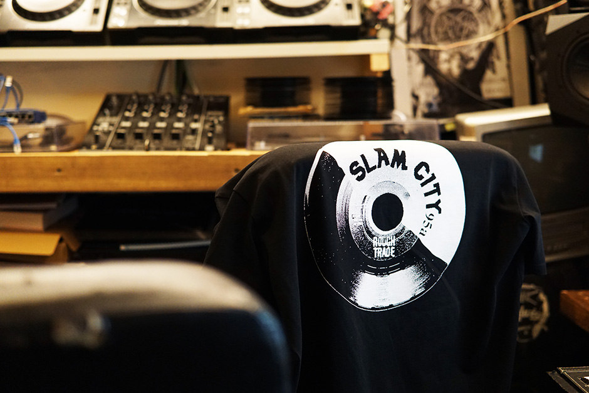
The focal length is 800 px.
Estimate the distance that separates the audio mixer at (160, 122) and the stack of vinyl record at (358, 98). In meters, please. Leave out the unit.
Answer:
0.49
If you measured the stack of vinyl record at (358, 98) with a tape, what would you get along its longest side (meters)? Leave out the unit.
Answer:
0.17
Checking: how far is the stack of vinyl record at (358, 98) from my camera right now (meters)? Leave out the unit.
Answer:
2.00
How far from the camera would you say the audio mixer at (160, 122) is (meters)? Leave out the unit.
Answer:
1.94
